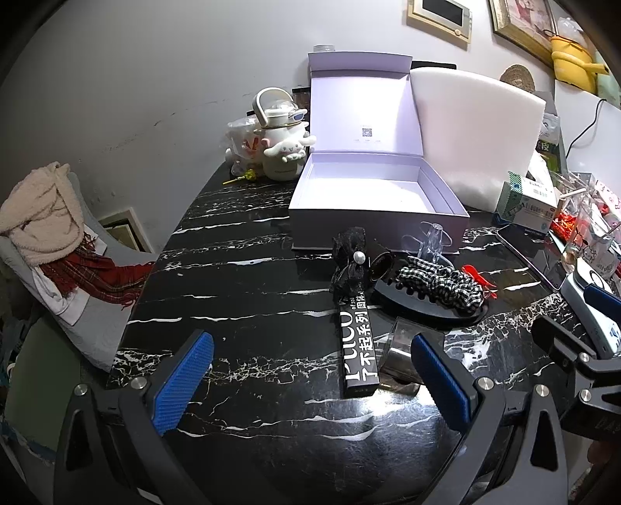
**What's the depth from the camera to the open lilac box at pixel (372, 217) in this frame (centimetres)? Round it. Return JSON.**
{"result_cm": 26}

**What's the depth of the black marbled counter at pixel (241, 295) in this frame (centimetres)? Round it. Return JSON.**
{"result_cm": 25}

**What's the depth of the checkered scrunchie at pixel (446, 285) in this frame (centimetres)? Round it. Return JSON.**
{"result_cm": 20}

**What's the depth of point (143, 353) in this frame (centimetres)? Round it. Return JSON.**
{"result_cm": 20}

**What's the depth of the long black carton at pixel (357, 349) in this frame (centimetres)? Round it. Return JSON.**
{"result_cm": 18}

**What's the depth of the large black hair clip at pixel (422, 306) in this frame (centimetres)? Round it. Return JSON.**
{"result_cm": 20}

